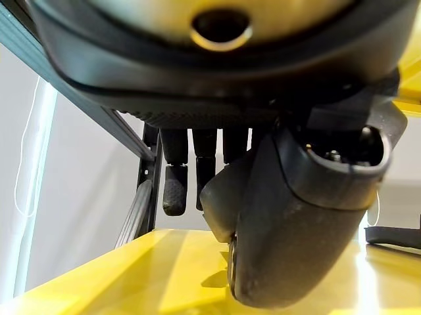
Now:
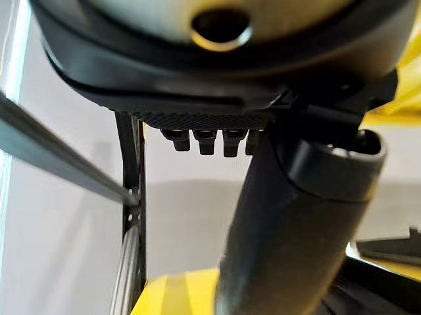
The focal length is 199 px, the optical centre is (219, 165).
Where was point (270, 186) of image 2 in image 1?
on the gripper
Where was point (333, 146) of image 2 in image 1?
on the gripper
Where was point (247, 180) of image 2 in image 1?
on the gripper
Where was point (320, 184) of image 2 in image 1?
on the gripper
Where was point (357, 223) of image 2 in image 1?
on the gripper
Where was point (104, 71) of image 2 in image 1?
on the gripper
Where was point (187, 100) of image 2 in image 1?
on the gripper
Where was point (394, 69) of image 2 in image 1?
on the gripper
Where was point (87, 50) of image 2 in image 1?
on the gripper
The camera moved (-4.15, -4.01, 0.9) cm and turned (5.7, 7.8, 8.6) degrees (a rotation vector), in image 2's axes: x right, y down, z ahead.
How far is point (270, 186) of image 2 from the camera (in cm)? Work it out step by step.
Same point in image 1: it moves with the camera, so can't triangulate
Depth ≈ 6.4 cm
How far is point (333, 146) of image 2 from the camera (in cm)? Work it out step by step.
Same point in image 1: it moves with the camera, so can't triangulate
Depth ≈ 5.5 cm
